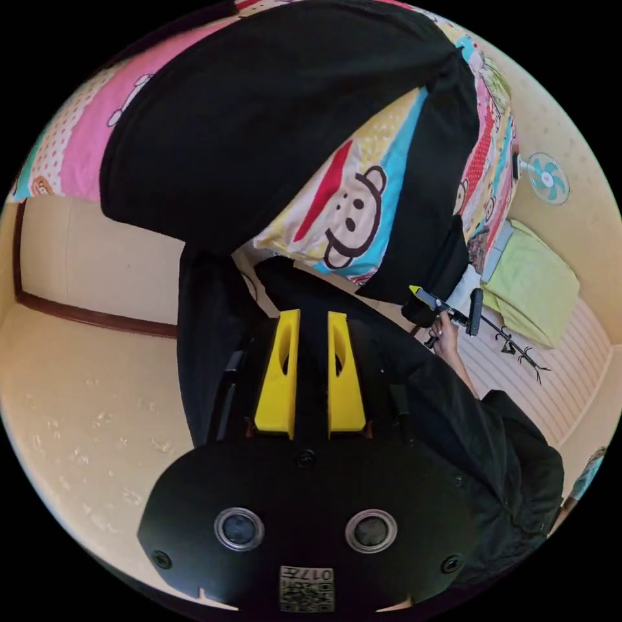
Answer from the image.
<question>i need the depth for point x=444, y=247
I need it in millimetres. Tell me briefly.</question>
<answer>471 millimeters, roughly.</answer>
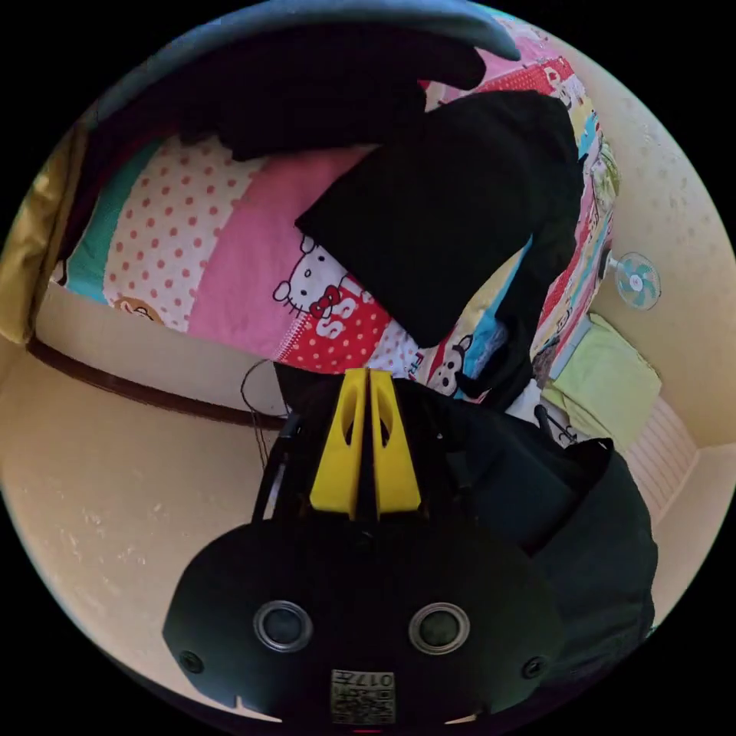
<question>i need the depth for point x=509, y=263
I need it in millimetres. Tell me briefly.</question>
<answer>382 millimeters, roughly.</answer>
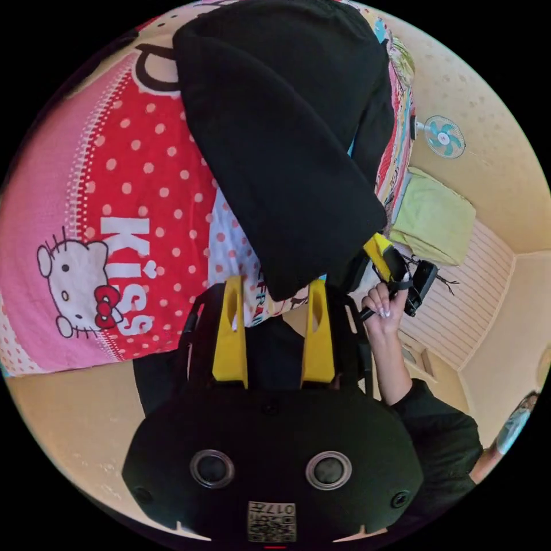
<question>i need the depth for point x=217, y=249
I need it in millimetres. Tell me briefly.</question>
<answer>154 millimeters, roughly.</answer>
